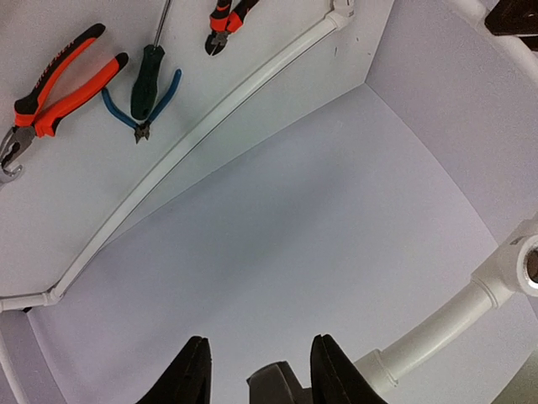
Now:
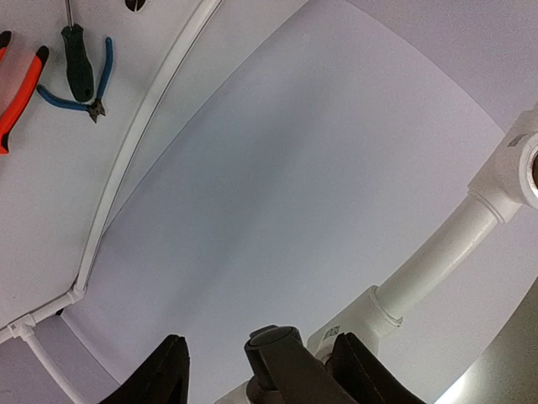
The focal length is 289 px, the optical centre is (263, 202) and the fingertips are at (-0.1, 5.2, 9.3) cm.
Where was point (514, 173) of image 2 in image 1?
[513, 266]
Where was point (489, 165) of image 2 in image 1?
[493, 258]
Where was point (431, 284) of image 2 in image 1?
[430, 353]
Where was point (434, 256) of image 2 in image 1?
[435, 328]
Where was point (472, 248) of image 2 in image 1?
[467, 325]
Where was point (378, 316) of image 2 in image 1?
[381, 374]
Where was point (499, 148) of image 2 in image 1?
[502, 247]
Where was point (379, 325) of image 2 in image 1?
[380, 382]
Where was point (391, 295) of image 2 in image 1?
[393, 357]
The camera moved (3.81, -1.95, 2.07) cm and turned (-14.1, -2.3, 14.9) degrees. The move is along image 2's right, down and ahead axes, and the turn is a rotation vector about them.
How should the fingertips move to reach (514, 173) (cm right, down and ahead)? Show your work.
Same point in image 1: (513, 266)
Lens distortion: too large to triangulate
Depth ≈ 11.3 cm
Right of the camera ≈ 13.4 cm
Down from the camera ≈ -1.5 cm
Offset = (right, down, depth) - fingertips = (13.4, -1.5, 11.3) - (-0.1, 5.2, 9.3) = (13.5, -6.7, 2.0) cm
Between the fingers? no
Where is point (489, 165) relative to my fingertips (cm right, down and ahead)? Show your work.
Same point in image 1: (493, 258)
Lens distortion: too large to triangulate
Depth ≈ 13.1 cm
Right of the camera ≈ 13.1 cm
Down from the camera ≈ -2.2 cm
Offset = (right, down, depth) - fingertips = (13.1, -2.2, 13.1) - (-0.1, 5.2, 9.3) = (13.2, -7.4, 3.8) cm
Between the fingers? no
